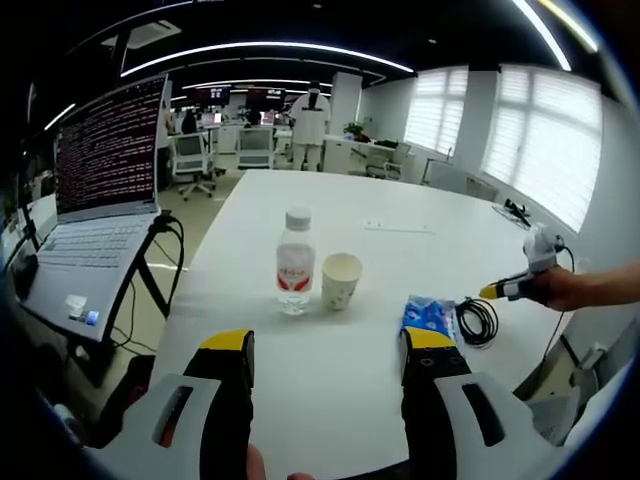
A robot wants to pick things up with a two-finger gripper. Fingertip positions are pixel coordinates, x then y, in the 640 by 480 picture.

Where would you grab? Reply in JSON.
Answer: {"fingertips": [[275, 234], [318, 237]]}

